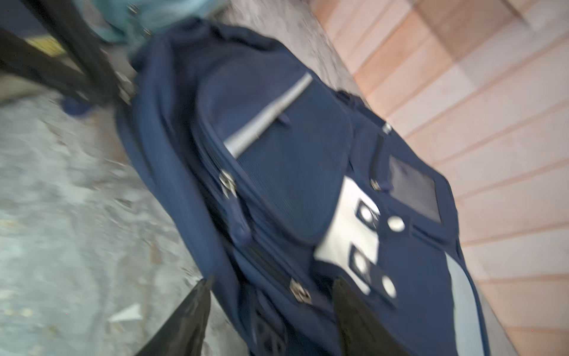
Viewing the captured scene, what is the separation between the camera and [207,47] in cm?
18.7

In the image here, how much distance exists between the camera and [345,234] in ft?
0.65

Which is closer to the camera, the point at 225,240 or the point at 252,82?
the point at 225,240

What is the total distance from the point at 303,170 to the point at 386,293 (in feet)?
0.41

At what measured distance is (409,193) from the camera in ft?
0.96

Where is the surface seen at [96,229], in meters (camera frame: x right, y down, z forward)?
(-0.154, 0.039, 0.153)

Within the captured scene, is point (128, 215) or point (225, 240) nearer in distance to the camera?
point (225, 240)

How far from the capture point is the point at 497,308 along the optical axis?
39.2 cm

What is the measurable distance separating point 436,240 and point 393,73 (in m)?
0.36

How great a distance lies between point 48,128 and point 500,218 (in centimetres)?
63.0

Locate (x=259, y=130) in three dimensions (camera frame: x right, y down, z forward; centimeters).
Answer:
(-2.2, -3.8, 16.9)

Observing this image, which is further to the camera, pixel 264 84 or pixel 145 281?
pixel 264 84

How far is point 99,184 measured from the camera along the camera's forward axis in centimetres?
16.6

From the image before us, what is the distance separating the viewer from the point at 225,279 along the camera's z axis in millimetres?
122

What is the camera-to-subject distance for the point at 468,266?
41.5 cm

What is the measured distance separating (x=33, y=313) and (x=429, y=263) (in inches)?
13.61

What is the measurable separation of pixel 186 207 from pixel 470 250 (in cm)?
51.8

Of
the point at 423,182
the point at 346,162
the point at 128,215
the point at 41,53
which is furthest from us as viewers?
the point at 423,182

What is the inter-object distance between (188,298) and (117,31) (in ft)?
1.01

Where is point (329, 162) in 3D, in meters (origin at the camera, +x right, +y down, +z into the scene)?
(0.048, -0.016, 0.219)

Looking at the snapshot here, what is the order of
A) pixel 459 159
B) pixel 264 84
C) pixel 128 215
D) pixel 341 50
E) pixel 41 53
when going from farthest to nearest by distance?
pixel 341 50 → pixel 459 159 → pixel 264 84 → pixel 128 215 → pixel 41 53

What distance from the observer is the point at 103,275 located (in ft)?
0.47

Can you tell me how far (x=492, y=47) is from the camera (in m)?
0.35
